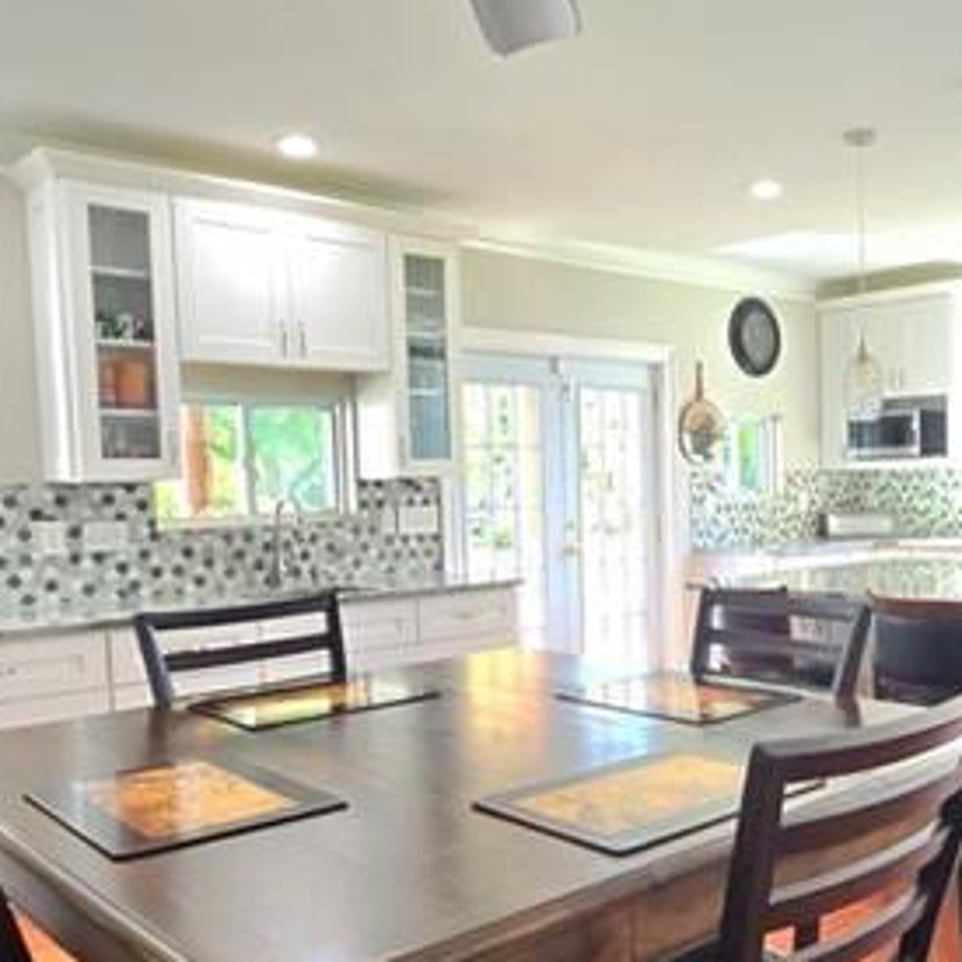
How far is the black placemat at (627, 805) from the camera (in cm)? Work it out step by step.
Endpoints: (499, 821), (744, 757)
Physical size ≈ 34.1 cm
Size in pixels = sqrt((744 - 499)^2 + (821 - 757)^2) = 253 px
Focal length ≈ 1110 px
Distance = focal length * physical size / size in pixels = 1110 * 34.1 / 253 = 149.6 cm
